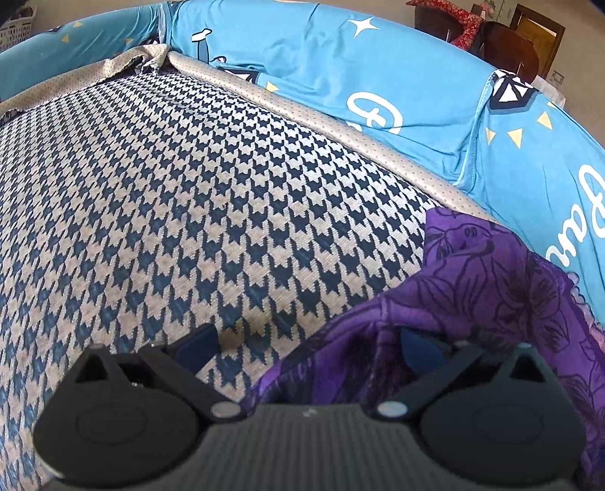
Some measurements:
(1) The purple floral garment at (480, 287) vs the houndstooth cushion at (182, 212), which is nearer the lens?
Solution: The purple floral garment
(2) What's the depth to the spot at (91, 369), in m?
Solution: 0.066 m
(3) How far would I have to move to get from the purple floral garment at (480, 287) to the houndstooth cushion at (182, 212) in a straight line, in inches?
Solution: 8.6 in
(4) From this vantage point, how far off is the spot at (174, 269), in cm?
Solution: 17.2 cm
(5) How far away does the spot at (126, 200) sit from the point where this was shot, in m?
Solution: 0.201 m
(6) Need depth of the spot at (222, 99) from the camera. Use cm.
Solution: 33.4 cm
